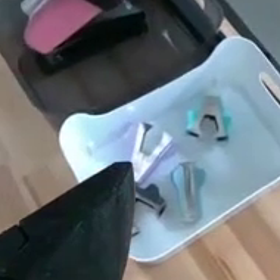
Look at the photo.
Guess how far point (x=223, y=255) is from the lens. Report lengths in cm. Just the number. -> 44.1
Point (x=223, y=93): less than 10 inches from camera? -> no
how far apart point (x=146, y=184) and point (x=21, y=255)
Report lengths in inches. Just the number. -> 15.4
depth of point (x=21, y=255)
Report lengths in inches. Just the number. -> 2.7
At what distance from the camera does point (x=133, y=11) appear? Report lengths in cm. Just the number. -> 50.2
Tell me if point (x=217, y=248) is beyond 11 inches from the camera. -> yes
